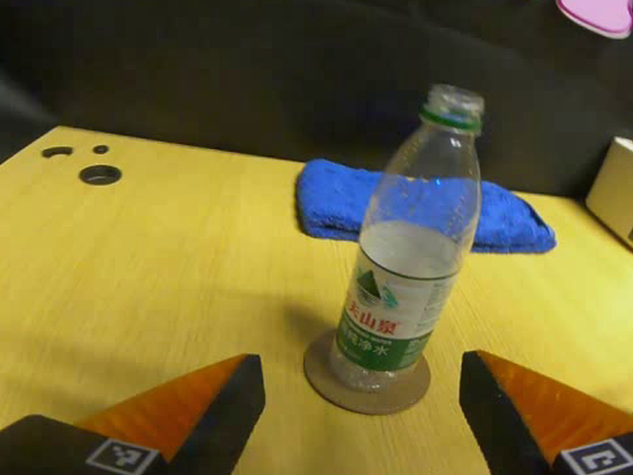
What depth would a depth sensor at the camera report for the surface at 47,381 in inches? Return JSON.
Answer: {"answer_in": 8.9}
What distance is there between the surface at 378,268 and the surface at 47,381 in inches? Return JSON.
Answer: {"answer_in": 9.4}
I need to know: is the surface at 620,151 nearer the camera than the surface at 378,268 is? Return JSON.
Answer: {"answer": false}
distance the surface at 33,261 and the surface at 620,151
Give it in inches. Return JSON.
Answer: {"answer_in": 31.7}
